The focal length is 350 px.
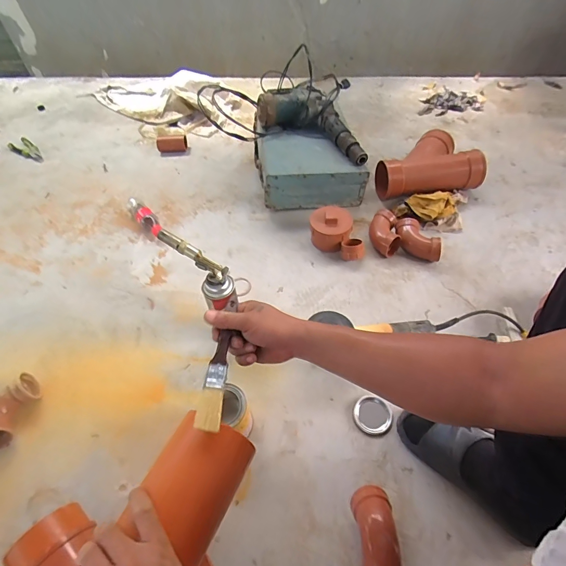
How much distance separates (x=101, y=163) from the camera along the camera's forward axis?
1.241 meters

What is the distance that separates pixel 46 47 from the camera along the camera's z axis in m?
1.804

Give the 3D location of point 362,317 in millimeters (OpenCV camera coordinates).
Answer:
(184, 78, 802)

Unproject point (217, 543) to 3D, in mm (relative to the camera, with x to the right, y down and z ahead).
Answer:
(-104, 415, 557)

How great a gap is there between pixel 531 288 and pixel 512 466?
47.7 centimetres

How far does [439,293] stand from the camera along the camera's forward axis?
0.825 meters

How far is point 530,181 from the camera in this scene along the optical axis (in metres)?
1.018

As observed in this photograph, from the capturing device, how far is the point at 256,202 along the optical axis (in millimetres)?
1086

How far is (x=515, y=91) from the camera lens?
4.076 ft

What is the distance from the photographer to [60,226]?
3.425 feet

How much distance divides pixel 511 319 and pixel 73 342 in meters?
0.939

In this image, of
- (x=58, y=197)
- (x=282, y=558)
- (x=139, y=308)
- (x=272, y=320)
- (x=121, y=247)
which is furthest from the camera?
(x=58, y=197)

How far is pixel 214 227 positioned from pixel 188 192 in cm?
20.0

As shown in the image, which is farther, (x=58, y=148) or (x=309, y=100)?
(x=58, y=148)

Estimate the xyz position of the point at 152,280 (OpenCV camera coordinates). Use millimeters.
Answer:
(-341, -7, 908)

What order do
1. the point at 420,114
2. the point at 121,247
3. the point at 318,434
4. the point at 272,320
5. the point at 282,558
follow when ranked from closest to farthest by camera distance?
1. the point at 272,320
2. the point at 282,558
3. the point at 318,434
4. the point at 121,247
5. the point at 420,114

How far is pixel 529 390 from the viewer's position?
0.315 meters

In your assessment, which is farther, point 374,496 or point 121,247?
point 121,247

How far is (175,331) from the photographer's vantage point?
0.810 m

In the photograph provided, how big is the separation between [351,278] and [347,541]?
53.4cm

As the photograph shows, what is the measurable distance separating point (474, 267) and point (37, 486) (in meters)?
1.018

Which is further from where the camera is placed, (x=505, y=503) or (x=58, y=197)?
(x=58, y=197)

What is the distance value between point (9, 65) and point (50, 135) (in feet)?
3.241
